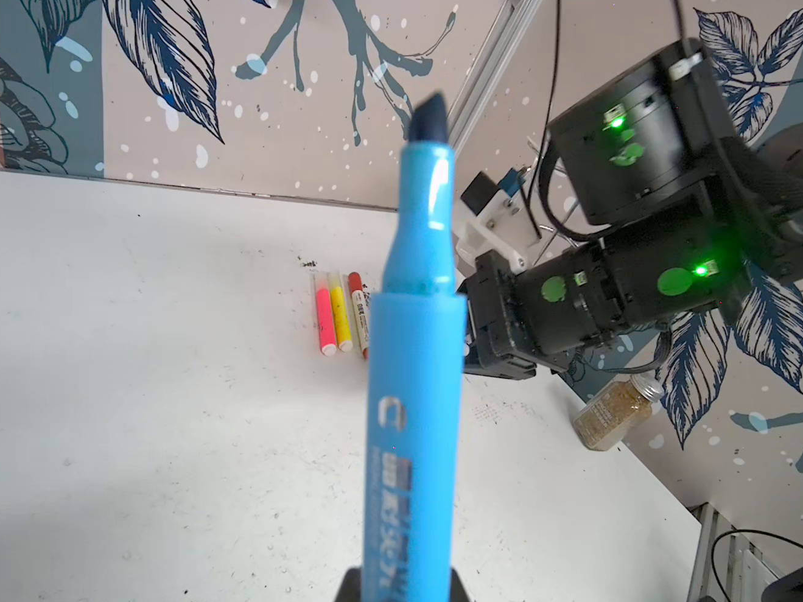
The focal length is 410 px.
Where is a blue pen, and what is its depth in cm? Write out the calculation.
Position in the image: (406, 483)
Edge pixels: (368, 406), (459, 411)
Size in pixels = sqrt((459 - 368)**2 + (411 - 406)**2) = 91 px
Real size ~ 1.3 cm
Distance = focal length * real size / size in pixels = 410 * 1.3 / 91 = 5.9 cm
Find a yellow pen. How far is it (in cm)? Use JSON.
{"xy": [333, 277], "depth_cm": 54.4}
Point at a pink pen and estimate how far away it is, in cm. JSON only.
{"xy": [325, 320], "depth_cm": 46.4}
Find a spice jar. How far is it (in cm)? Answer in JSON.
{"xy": [617, 409], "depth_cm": 54.6}
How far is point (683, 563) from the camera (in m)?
0.502
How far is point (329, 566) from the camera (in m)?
0.295
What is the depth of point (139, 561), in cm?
24.3
